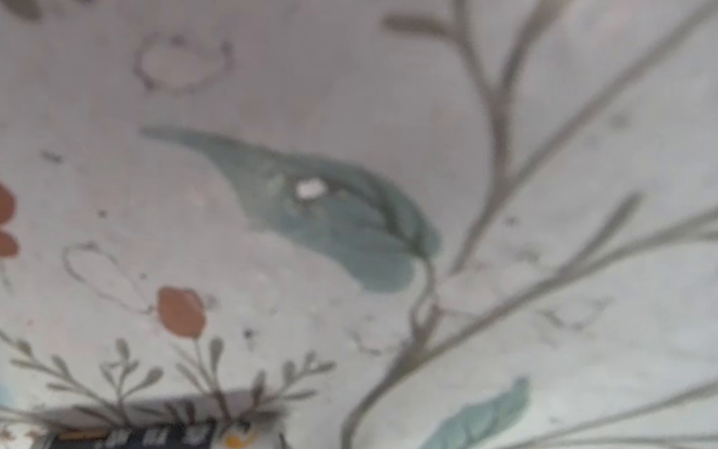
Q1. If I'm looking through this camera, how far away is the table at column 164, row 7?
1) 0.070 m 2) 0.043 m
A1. 2) 0.043 m

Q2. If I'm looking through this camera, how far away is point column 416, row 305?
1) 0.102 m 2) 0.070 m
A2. 2) 0.070 m

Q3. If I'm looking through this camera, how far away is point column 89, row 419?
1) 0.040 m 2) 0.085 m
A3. 2) 0.085 m

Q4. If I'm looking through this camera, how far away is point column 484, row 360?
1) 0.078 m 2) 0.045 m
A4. 1) 0.078 m

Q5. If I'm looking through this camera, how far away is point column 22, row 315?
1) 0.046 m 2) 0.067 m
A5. 2) 0.067 m

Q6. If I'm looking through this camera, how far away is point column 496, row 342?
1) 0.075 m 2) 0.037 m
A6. 1) 0.075 m

